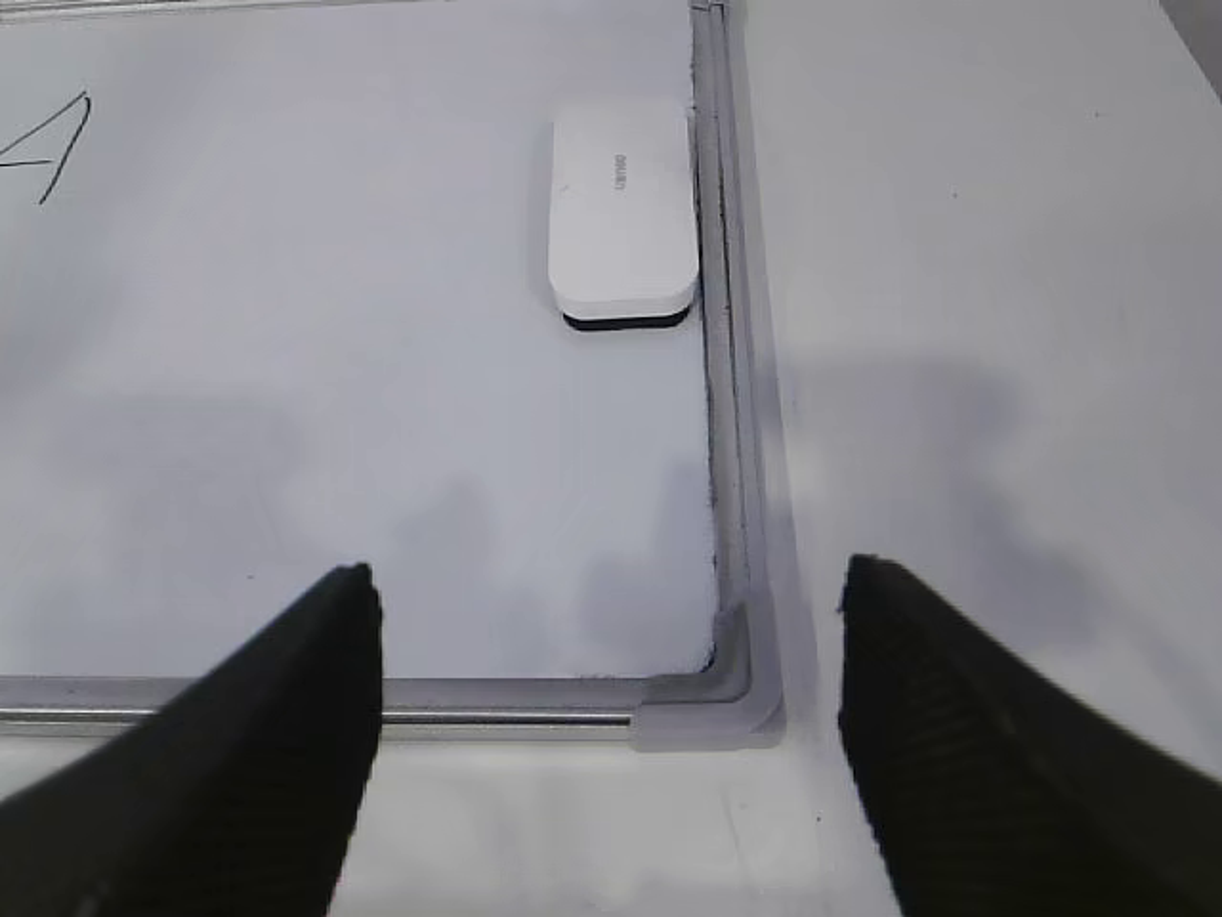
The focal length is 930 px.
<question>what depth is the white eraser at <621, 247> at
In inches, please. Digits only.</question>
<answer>15.4</answer>
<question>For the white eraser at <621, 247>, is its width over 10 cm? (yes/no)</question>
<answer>no</answer>
